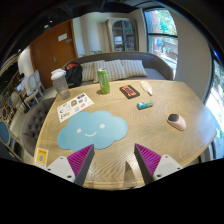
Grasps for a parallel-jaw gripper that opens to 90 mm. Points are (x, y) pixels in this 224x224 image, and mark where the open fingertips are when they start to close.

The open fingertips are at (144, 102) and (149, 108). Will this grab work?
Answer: Yes

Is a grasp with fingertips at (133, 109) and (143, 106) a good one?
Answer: No

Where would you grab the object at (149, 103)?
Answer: [[135, 104], [141, 111]]

